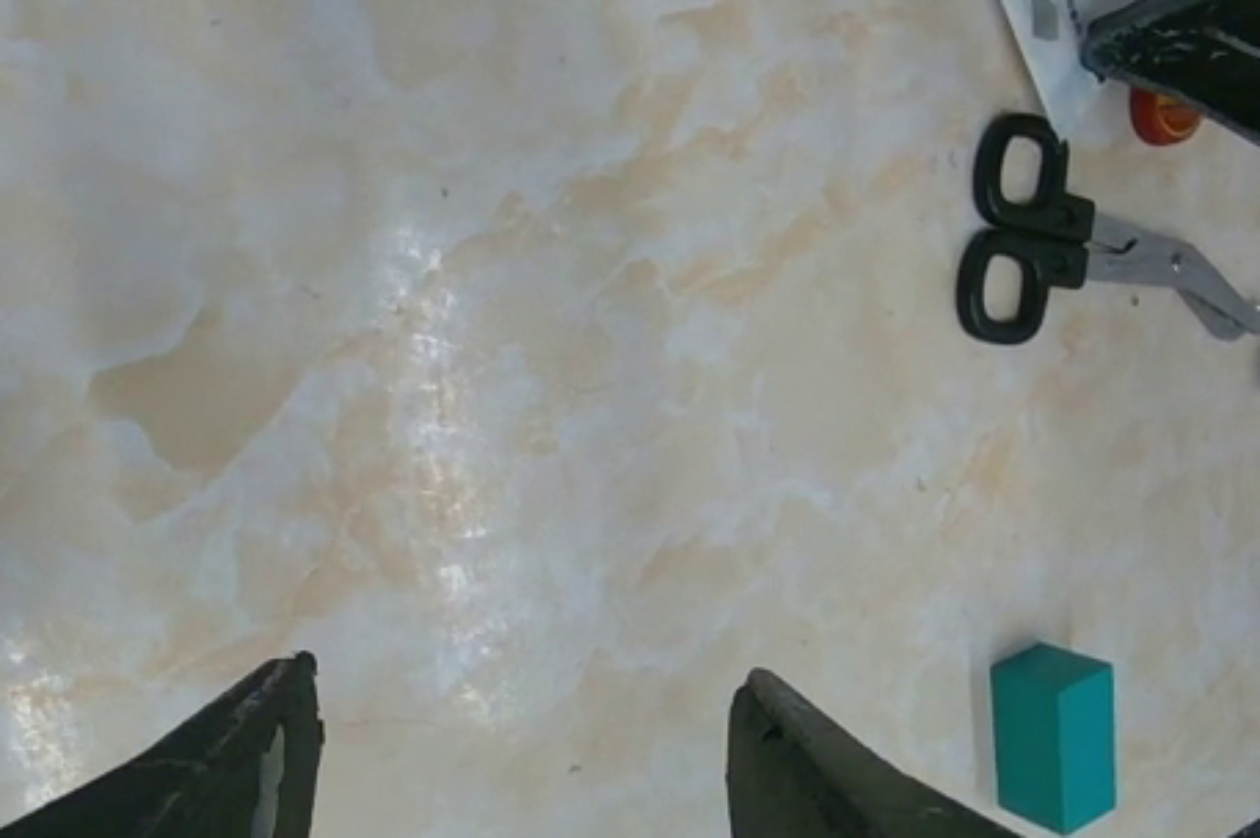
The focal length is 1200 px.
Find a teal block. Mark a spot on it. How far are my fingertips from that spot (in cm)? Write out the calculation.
Where the fingertips would meet: at (512, 701), depth ≈ 14.9 cm
Teal block: at (1049, 685), depth ≈ 35.2 cm
Forward = object depth - fingertip depth = 35.2 - 14.9 = 20.3 cm
Right of the fingertips ≈ 15.9 cm
Down from the fingertips ≈ 2.2 cm
Total distance = √(forward² + right² + down²) = √(20.3² + 15.9² + 2.2²) = 25.9 cm
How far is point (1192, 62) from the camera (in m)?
0.305
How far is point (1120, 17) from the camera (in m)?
0.311
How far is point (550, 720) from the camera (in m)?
0.290
